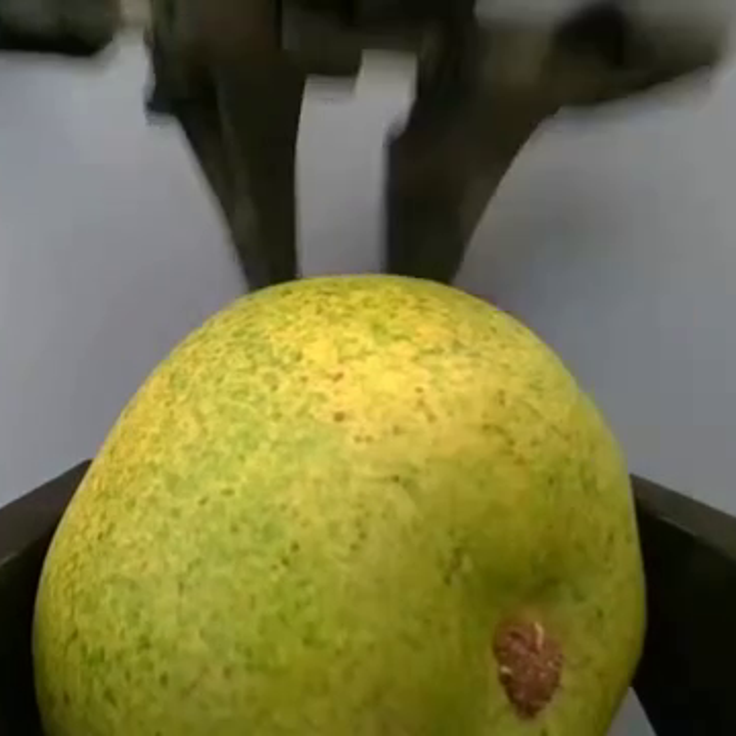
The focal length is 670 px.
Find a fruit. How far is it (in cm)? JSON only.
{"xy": [342, 563], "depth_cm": 6.0}
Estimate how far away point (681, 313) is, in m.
0.166
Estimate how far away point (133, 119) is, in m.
0.304
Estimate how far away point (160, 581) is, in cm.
6.2
